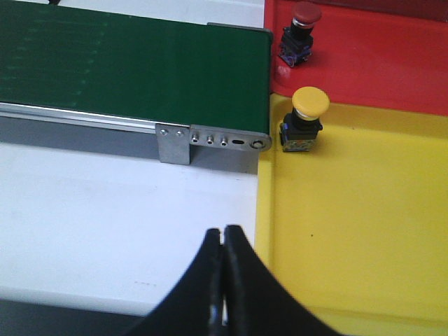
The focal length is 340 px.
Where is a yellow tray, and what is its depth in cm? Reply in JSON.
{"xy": [351, 224], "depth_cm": 35.9}
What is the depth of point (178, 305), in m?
0.070
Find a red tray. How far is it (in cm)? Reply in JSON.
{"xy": [378, 62], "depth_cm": 49.5}
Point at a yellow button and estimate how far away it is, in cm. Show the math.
Location: (310, 103)
Edges: (297, 90), (322, 114)
Size in pixels = sqrt((322 - 297)^2 + (114 - 90)^2) = 35 px
Real size ≈ 3.6 cm
Depth = focal length * real size / size in pixels = 340 * 3.6 / 35 = 35.0 cm
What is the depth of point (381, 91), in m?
0.464
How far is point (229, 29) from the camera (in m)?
0.406
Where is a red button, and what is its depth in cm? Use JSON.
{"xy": [306, 13], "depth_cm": 42.4}
